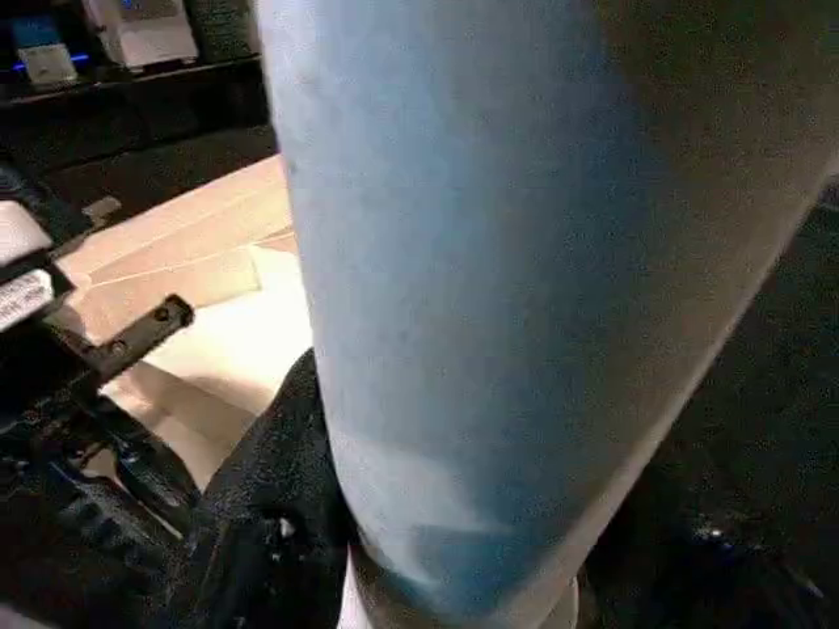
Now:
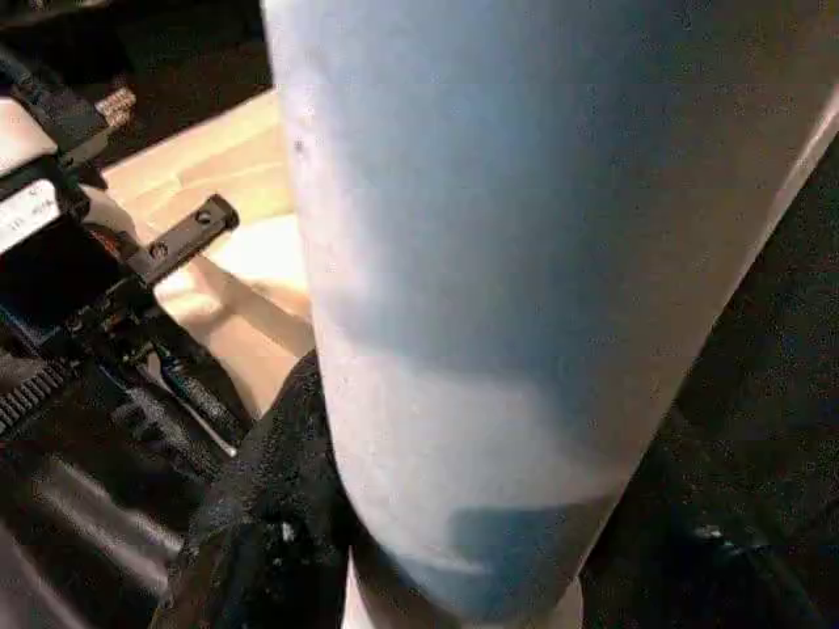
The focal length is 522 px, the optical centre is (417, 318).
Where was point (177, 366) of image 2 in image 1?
[134, 457]
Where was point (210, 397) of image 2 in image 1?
[166, 489]
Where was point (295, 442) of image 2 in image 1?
on the gripper
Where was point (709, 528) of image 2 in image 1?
on the gripper
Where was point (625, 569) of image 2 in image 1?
on the gripper
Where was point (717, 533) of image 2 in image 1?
on the gripper
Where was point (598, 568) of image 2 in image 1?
on the gripper
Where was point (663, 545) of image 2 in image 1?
on the gripper
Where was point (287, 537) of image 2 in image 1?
on the gripper
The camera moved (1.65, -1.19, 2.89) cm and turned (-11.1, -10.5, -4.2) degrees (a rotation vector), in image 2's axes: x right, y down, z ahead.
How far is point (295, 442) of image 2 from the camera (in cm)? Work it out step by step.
Same point in image 1: it moves with the camera, so can't triangulate
Depth by eye ≈ 7.7 cm
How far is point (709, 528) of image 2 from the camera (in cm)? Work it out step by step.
Same point in image 1: it moves with the camera, so can't triangulate
Depth by eye ≈ 6.6 cm
